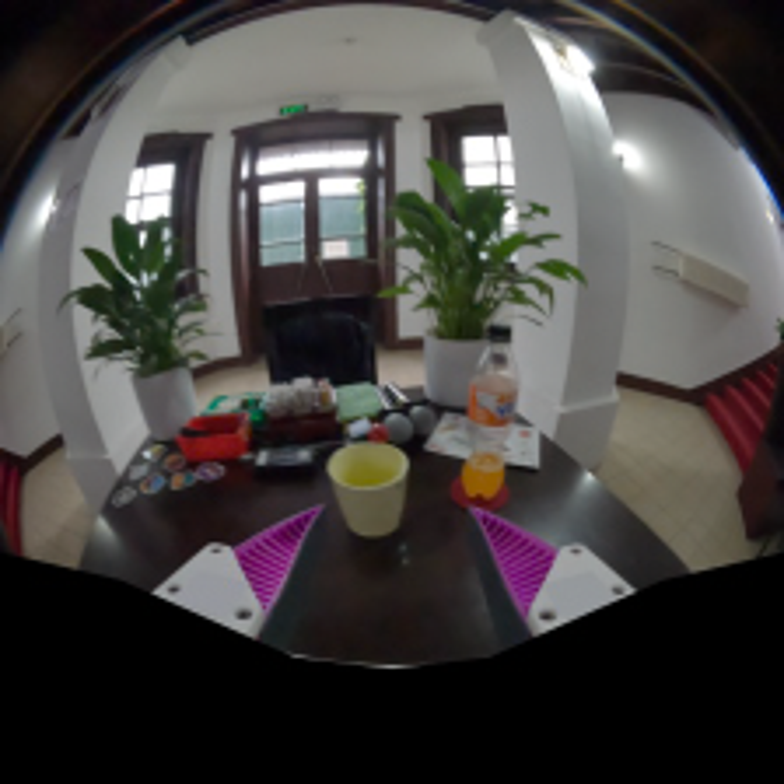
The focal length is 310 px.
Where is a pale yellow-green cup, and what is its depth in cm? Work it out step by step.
Position in the image: (365, 495)
Opposite edges: (334, 491), (404, 491)
Span in the image = 404 − 334 = 70 px
Physical span ≈ 7.9 cm
Distance from the camera = focal length × physical span ÷ span in the image = 310 × 7.9 ÷ 70 = 35.0 cm
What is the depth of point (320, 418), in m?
0.60
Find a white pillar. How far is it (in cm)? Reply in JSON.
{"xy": [565, 411], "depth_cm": 118.1}
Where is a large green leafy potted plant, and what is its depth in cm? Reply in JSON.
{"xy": [467, 274], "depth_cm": 63.1}
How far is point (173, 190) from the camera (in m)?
2.33
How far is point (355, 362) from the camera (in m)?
1.07
